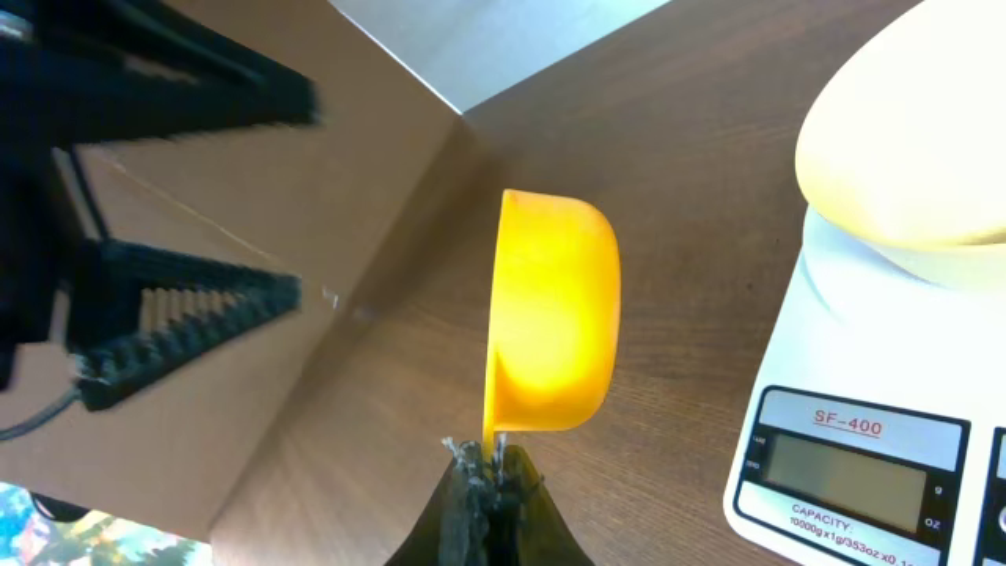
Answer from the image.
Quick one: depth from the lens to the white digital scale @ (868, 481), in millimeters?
178 millimeters.
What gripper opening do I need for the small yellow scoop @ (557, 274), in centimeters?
2.5 centimeters.
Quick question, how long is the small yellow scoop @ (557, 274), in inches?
1.8 inches.
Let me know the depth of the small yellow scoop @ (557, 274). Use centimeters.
9.7 centimeters.
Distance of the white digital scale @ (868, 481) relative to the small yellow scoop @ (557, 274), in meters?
0.161 meters.
